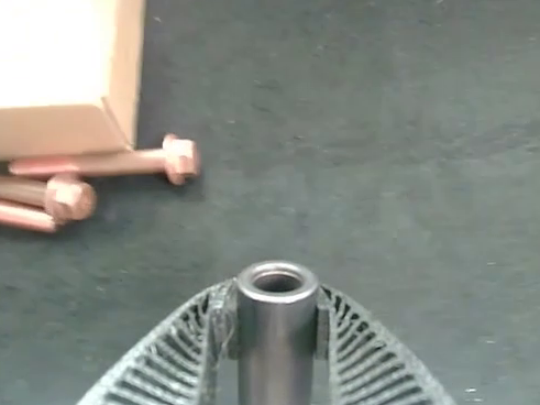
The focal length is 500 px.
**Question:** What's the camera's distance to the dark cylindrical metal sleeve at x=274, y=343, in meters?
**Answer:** 0.116 m

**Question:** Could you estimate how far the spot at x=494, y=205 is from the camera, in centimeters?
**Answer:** 21.5 cm

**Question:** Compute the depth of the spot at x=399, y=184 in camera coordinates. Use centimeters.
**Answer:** 22.0 cm

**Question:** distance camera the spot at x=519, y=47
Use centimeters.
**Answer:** 24.8 cm

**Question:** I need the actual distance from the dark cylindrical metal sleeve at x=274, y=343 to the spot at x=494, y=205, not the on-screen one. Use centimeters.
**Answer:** 14.2 cm

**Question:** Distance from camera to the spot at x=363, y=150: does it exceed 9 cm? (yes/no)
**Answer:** Yes

